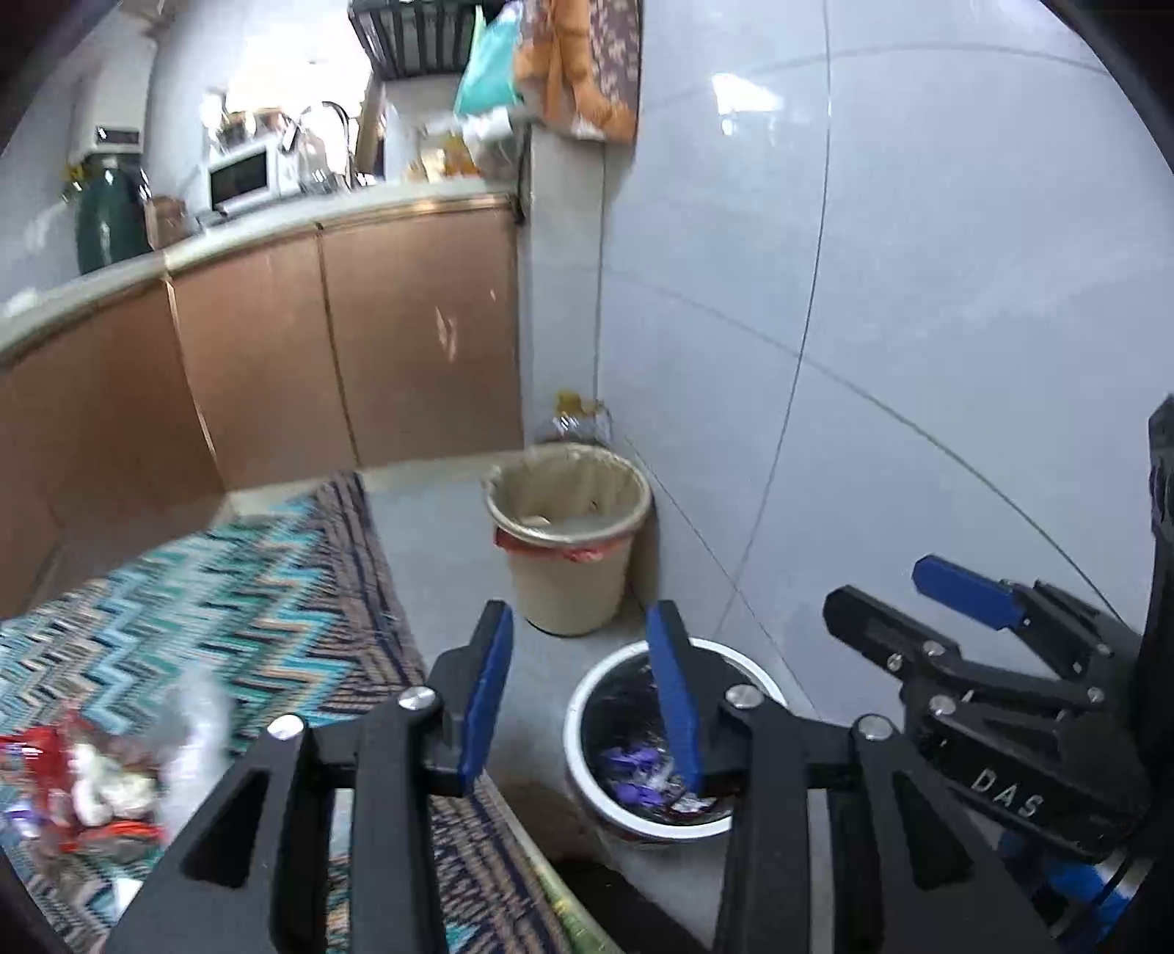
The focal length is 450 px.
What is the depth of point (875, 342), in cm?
27.6
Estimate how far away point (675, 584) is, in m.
0.719
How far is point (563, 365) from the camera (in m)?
0.932
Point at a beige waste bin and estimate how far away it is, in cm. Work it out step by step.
Position in the image: (569, 508)
Opposite edges: (555, 444), (600, 626)
Size in the image = sqrt((600 - 555)**2 + (626 - 444)**2) = 187 px
Real size ~ 35.3 cm
Depth = focal length * real size / size in the image = 450 * 35.3 / 187 = 84.9 cm
